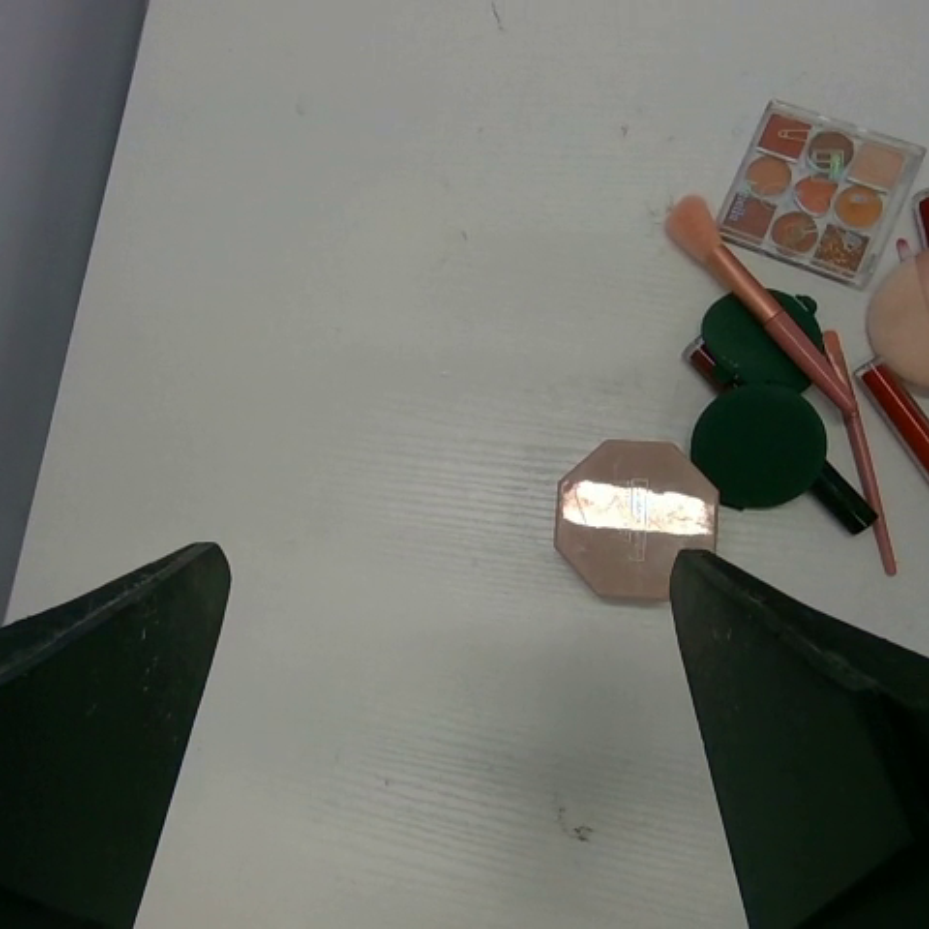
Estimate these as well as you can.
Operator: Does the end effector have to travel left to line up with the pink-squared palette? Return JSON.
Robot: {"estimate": false}
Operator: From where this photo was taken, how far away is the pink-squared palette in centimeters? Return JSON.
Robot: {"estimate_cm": 32.9}
